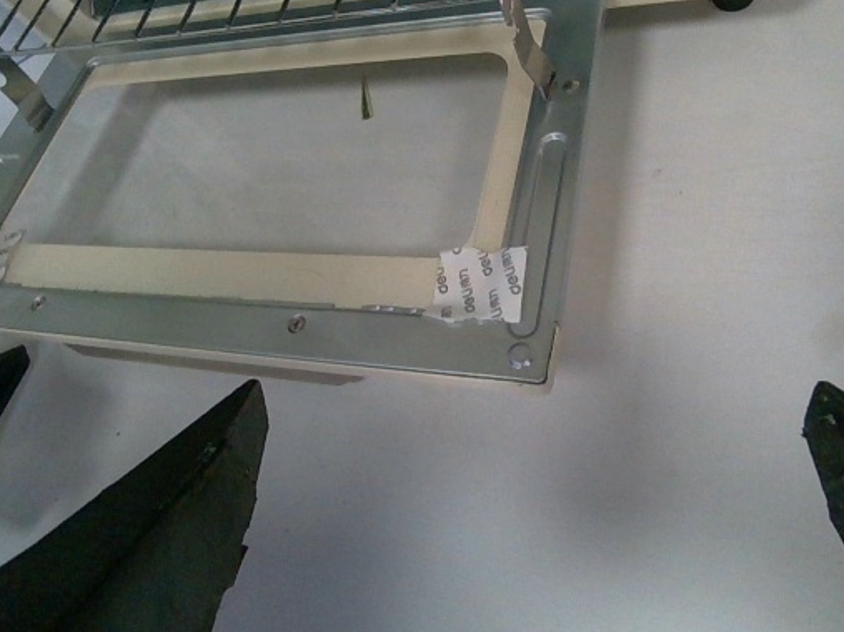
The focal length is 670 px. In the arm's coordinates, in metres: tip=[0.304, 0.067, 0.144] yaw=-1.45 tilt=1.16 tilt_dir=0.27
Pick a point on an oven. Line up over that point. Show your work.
Oven: at (288, 150)
Going straight down, the gripper lands at: (622, 546)
Offset right in the image ≈ -0.133 m
Offset up in the image ≈ 0.177 m
Image right, in the arm's axes = (cos(yaw), sin(yaw)) = (cos(-1.45), sin(-1.45)) = (0.121, -0.993)
Image up, in the arm's axes = (-sin(yaw), cos(yaw)) = (0.993, 0.121)
Move = offset right · image right + offset up · image up = -0.133 · (0.121, -0.993) + 0.177 · (0.993, 0.121) = (0.160, 0.153) m
Goal = tip + move = (0.304, 0.067) + (0.160, 0.153) = (0.464, 0.220) m
Distance to move = √(0.160² + 0.153²) = 0.221 m
Lined up to begin with (within 0.02 m)? 0.221 ≥ 0.02, so no
